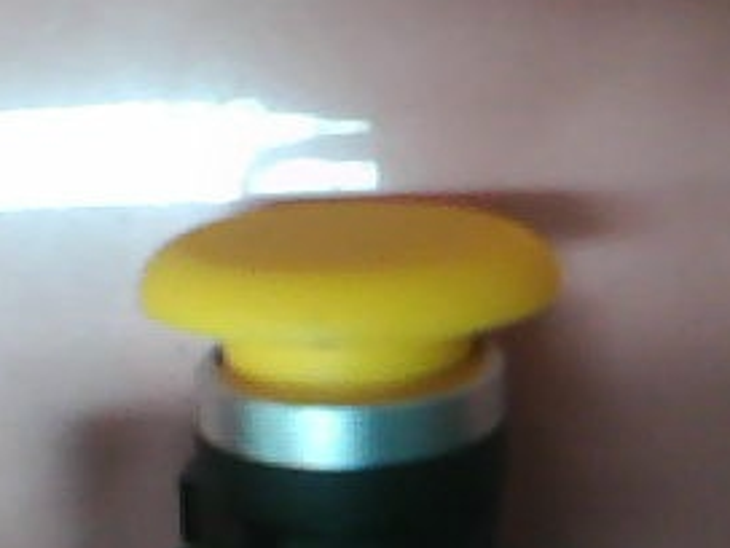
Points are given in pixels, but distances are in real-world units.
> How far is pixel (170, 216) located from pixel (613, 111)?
4.9cm.
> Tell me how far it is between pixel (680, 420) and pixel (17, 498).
7.5cm.
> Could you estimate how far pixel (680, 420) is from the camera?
14.6cm.
